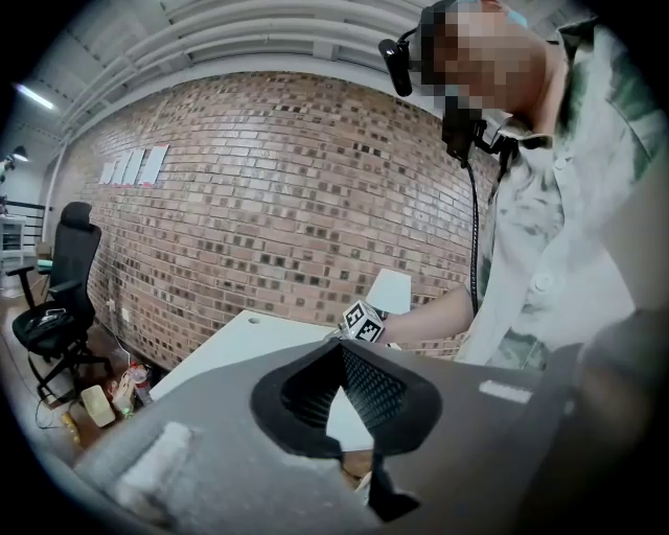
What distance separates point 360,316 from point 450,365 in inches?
11.25

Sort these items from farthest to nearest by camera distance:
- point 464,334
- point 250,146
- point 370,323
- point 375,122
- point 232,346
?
point 464,334 → point 375,122 → point 250,146 → point 232,346 → point 370,323

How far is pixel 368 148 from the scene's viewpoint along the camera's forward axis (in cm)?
76.0

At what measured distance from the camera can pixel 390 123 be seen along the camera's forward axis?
0.77 m

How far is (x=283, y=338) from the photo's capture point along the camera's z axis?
1.932 ft

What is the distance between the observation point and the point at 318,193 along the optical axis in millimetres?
741

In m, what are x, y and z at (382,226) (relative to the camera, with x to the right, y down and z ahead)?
(0.241, -0.200, 0.793)

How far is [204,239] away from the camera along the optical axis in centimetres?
68.0

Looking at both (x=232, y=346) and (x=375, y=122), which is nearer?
(x=232, y=346)

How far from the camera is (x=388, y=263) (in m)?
0.81

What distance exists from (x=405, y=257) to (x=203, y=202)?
1.13 meters

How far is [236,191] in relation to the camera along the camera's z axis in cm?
68.7

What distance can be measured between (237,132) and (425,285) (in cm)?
141.5

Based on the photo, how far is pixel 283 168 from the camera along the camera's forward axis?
0.71m

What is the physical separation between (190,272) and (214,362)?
0.60 m

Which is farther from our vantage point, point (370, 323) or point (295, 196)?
point (295, 196)

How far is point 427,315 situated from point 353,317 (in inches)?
6.82

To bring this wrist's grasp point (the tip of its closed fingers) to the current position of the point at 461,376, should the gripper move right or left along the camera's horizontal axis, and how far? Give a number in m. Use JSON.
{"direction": "right", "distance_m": 0.049}

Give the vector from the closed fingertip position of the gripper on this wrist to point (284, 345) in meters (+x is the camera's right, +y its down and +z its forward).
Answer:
(-0.200, 0.252, 0.432)

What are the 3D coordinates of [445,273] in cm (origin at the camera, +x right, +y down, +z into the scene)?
(68.3, 5.4, 86.7)

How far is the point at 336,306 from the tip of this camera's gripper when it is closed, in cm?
69.4

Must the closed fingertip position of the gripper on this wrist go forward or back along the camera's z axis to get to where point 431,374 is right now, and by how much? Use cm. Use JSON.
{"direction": "back", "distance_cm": 5.0}

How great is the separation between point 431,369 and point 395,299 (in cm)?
63.0

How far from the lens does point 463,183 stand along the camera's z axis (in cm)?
85.9

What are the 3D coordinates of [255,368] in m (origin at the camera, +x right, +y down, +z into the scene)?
(-0.039, 0.051, 0.064)

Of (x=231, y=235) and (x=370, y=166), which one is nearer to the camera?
(x=231, y=235)

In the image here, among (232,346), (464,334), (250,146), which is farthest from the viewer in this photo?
(464,334)
